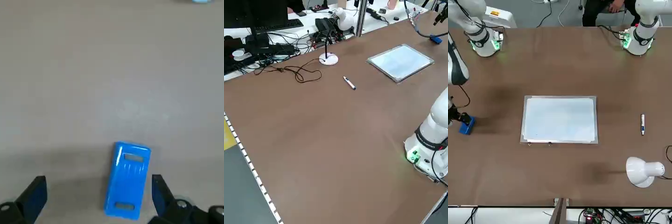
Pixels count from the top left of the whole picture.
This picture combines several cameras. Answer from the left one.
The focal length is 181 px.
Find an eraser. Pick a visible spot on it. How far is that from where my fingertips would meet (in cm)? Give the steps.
Where the fingertips would meet: at (100, 176), depth ≈ 15.6 cm
Eraser: at (127, 180), depth ≈ 27.0 cm
Forward = object depth - fingertip depth = 27.0 - 15.6 = 11.4 cm
Right of the fingertips ≈ 3.3 cm
Down from the fingertips ≈ 4.7 cm
Straight-line distance = sqrt(forward^2 + right^2 + down^2) = sqrt(11.4^2 + 3.3^2 + 4.7^2) = 12.8 cm
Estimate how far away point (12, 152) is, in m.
0.298
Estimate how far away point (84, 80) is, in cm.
31.4
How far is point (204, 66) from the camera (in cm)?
32.6
